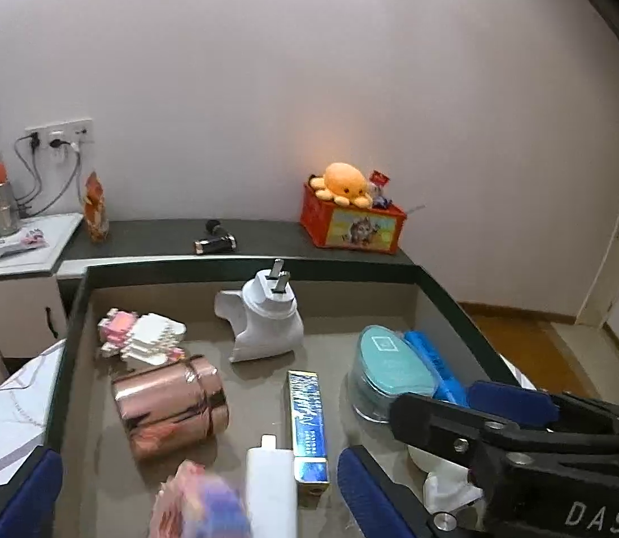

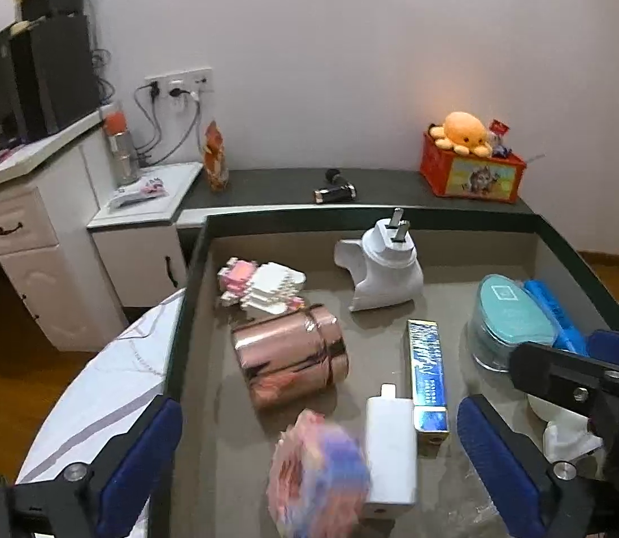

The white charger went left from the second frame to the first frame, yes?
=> yes
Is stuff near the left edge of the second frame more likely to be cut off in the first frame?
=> yes
